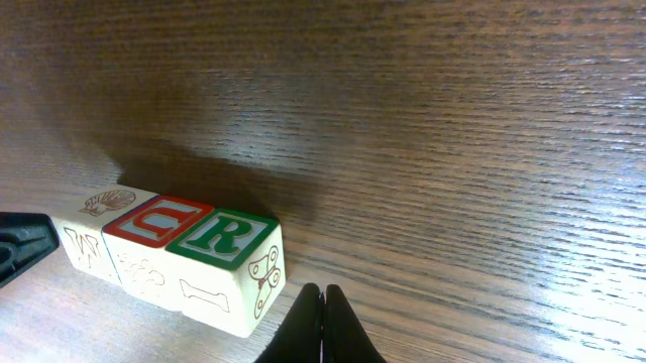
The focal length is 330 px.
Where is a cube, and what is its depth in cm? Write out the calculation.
Pixel: (82, 217)
Endpoints: (78, 268), (112, 185)
Span in the image = sqrt((112 - 78)**2 + (268 - 185)**2) = 90 px
Real span ~ 3.7 cm
Depth = focal length * real span / span in the image = 330 * 3.7 / 90 = 13.6 cm
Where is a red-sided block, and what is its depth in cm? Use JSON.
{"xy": [155, 222], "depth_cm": 12.1}
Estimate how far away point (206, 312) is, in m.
0.11
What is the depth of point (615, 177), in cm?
7.5
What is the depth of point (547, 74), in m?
0.07
